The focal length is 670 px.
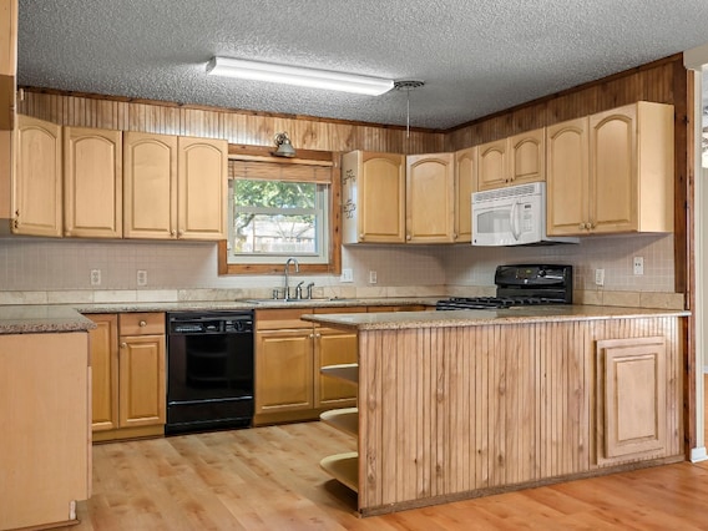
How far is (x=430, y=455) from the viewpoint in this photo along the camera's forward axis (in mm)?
3216

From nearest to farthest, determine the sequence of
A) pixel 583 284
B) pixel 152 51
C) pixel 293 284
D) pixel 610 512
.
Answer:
1. pixel 610 512
2. pixel 152 51
3. pixel 583 284
4. pixel 293 284

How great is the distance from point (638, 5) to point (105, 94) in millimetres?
3546

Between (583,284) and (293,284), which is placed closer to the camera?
(583,284)

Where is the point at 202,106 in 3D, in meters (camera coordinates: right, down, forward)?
(-1.18, -1.24, 5.18)

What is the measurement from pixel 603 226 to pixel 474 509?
1.91m

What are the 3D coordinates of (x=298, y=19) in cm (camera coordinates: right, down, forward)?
(-29, -127, 345)

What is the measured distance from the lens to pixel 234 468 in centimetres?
380

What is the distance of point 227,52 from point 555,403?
2.73 meters

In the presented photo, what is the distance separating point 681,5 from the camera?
10.8ft

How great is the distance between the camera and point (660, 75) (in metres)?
4.14

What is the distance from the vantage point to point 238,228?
5477mm

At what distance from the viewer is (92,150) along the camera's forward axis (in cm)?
455

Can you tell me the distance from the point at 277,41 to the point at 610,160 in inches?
82.2

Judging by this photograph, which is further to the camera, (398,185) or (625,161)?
(398,185)

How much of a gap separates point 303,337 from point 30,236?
6.57 ft

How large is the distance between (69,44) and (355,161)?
2.41m

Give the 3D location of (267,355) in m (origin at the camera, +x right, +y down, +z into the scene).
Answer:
(-0.62, 0.65, 4.81)

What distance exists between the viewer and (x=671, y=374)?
155 inches

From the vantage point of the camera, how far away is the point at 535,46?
3.88 m

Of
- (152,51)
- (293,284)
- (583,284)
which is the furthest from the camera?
(293,284)

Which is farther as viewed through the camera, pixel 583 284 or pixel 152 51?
pixel 583 284

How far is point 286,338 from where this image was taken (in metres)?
4.87
